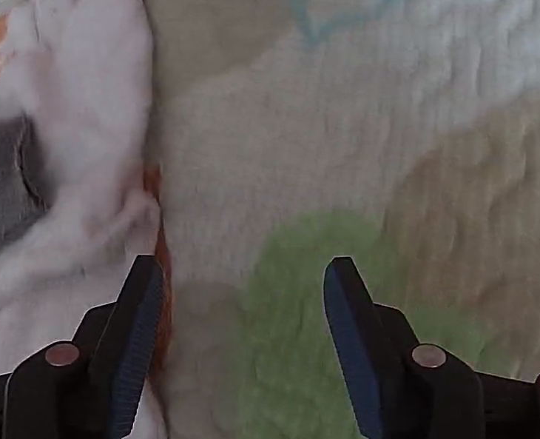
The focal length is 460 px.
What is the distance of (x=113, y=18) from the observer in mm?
216

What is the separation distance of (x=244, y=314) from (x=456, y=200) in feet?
0.27

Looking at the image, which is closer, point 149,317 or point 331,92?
point 149,317

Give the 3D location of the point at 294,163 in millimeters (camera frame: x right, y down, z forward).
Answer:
(9, -21, 169)

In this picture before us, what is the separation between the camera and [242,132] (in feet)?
0.60

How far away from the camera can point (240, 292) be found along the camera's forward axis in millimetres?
164

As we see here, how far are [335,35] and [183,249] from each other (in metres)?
0.11

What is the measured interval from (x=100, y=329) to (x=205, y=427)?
0.278 ft

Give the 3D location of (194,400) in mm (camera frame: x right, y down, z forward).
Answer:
(-27, 69, 159)

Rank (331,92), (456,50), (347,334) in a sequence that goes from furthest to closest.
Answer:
(331,92), (456,50), (347,334)

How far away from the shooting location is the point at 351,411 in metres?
0.14

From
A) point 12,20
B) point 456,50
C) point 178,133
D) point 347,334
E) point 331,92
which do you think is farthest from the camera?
point 12,20

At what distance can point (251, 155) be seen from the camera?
177 mm

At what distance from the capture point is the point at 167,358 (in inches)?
6.66

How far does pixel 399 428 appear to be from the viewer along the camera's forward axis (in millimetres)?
70

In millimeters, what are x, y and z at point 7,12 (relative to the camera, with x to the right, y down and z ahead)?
(-201, -152, 279)

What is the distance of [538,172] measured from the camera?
0.13 m

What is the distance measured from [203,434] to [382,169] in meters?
0.12

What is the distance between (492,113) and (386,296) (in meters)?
0.07

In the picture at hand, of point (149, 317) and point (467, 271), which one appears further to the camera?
point (467, 271)

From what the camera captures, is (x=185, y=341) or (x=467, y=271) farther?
(x=185, y=341)

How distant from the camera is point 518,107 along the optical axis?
13.5 centimetres

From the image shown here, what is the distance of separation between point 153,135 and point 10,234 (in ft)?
0.28
